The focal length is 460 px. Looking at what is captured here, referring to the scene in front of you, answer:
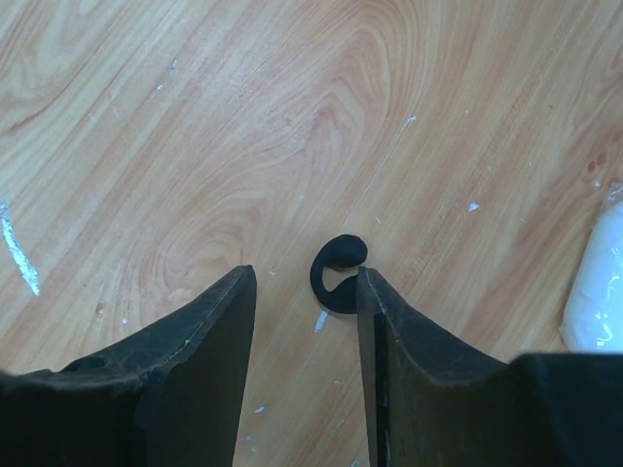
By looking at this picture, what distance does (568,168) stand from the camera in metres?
0.175

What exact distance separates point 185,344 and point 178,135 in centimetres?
9.7

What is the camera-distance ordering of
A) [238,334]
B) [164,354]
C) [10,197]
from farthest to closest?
[10,197]
[238,334]
[164,354]

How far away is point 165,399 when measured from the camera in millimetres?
67

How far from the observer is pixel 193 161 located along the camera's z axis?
163mm

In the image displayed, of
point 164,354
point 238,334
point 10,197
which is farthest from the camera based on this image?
point 10,197

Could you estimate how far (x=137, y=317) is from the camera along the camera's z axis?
0.161 meters

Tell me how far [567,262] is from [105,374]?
0.167 m

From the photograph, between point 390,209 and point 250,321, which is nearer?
point 250,321

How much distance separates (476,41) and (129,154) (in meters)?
0.134

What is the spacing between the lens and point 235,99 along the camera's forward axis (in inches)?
6.48

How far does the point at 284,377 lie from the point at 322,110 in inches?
3.81

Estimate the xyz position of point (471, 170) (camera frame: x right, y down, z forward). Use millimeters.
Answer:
(60, -24, 172)

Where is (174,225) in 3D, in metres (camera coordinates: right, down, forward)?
(-0.048, -0.003, 0.163)

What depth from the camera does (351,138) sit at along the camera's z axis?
16.8cm

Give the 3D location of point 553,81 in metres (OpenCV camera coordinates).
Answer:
(0.094, -0.059, 0.175)

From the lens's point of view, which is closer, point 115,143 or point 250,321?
point 250,321

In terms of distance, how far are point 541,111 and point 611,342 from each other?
87mm

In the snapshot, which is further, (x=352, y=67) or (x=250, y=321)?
(x=352, y=67)

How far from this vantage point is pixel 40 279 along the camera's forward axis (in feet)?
0.521

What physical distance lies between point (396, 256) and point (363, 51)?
0.077 meters

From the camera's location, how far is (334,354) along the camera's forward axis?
0.547ft

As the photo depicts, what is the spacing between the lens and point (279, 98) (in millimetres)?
166
